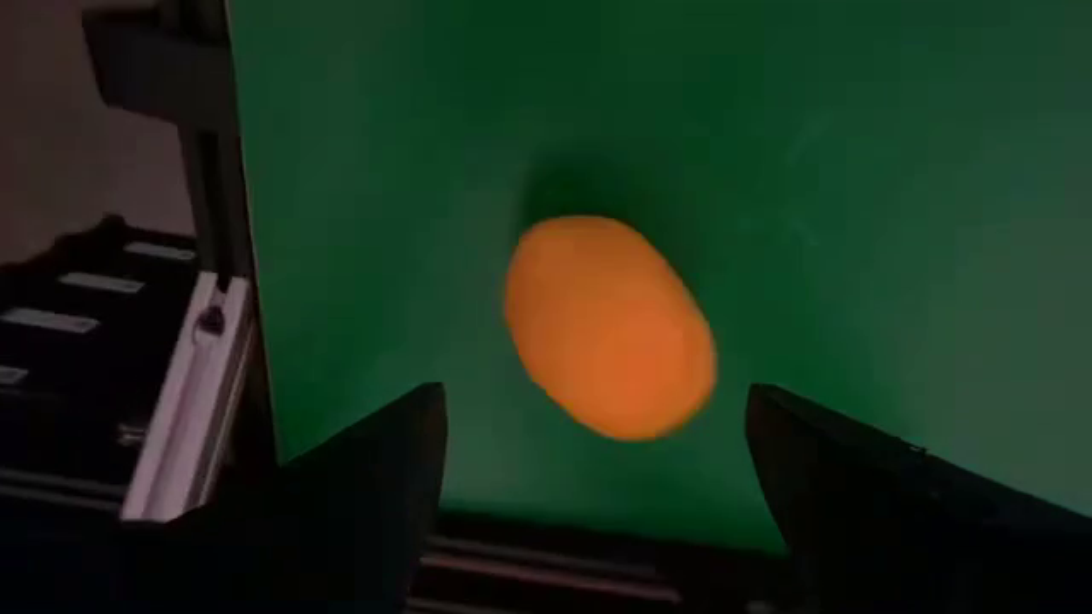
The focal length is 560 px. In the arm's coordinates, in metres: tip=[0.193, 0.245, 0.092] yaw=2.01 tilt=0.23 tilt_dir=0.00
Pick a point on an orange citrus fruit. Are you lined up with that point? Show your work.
Orange citrus fruit: at (608, 324)
Spot straight below the gripper: (606, 294)
Gap right in the picture ≈ 0.001 m
Gap up in the picture ≈ -0.008 m
Picture right, in the arm's axes = (cos(yaw), sin(yaw)) = (cos(2.01), sin(2.01)) = (-0.425, 0.905)
Picture up, in the arm's axes = (-sin(yaw), cos(yaw)) = (-0.905, -0.425)
Move = gap right × picture right + gap up × picture up = 0.001 × (-0.425, 0.905) + (-0.008) × (-0.905, -0.425) = (0.007, 0.004) m
Goal = tip + move = (0.193, 0.245) + (0.007, 0.004) = (0.200, 0.249) m
Distance to move = √(0.007² + 0.004²) = 0.008 m
Lined up (within 0.02 m)? 0.008 < 0.02, so yes
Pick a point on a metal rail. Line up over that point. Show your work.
Metal rail: at (180, 418)
Spot straight below the gripper: (606, 294)
Gap right in the picture ≈ -0.158 m
Gap up in the picture ≈ -0.074 m
Picture right, in the arm's axes = (cos(yaw), sin(yaw)) = (cos(2.01), sin(2.01)) = (-0.425, 0.905)
Picture up, in the arm's axes = (-sin(yaw), cos(yaw)) = (-0.905, -0.425)
Move = gap right × picture right + gap up × picture up = -0.158 × (-0.425, 0.905) + (-0.074) × (-0.905, -0.425) = (0.134, -0.112) m
Goal = tip + move = (0.193, 0.245) + (0.134, -0.112) = (0.327, 0.133) m
Distance to move = √(0.134² + (-0.112)²) = 0.175 m
Lined up already (within 0.02 m)? 0.175 ≥ 0.02, so no
